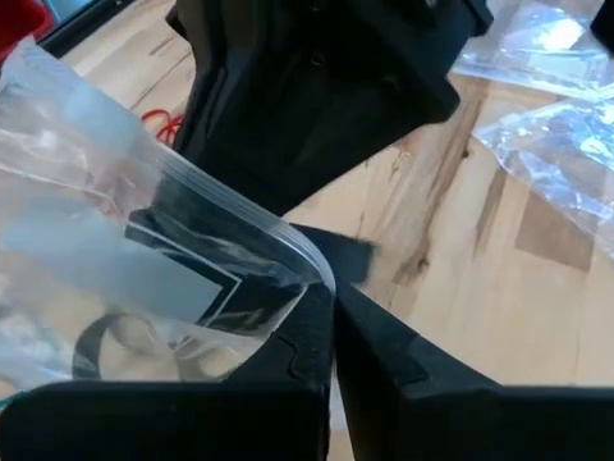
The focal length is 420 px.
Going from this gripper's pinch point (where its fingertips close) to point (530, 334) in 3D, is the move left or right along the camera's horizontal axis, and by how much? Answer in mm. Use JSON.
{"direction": "right", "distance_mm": 123}

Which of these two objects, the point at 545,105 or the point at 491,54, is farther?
the point at 491,54

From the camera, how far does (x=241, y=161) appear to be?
0.349ft

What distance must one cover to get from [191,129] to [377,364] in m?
0.08

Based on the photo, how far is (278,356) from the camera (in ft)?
0.22

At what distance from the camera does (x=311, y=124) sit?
4.17 inches

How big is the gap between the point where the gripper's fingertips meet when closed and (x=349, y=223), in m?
0.19

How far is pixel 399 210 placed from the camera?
29.9 cm

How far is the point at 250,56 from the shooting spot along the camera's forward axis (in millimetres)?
98

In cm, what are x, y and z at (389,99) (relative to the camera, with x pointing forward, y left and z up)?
(10.2, -2.0, 3.2)

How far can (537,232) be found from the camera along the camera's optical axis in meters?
0.28

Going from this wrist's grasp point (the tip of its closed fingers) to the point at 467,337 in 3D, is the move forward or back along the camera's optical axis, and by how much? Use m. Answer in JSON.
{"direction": "forward", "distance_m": 0.133}

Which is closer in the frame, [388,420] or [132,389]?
[132,389]

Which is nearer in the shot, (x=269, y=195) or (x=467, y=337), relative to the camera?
(x=269, y=195)

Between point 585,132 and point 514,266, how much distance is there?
14.4 centimetres

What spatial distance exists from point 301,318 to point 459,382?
0.03 metres

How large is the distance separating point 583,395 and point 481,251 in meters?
0.26

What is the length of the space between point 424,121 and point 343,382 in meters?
0.06

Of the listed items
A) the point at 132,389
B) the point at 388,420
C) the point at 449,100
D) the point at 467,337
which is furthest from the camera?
the point at 467,337

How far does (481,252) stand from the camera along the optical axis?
275mm

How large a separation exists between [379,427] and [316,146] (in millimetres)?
69

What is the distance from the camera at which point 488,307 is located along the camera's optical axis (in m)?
0.25

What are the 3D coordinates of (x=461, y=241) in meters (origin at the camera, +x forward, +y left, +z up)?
(0.281, -0.102, -0.007)

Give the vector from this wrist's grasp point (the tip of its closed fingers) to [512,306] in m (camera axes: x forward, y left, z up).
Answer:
(0.143, -0.118, -0.025)

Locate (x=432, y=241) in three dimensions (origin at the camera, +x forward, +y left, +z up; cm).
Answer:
(28.2, -8.4, -0.7)

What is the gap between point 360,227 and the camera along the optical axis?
0.29m

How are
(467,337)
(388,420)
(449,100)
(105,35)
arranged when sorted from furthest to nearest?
(105,35)
(467,337)
(449,100)
(388,420)
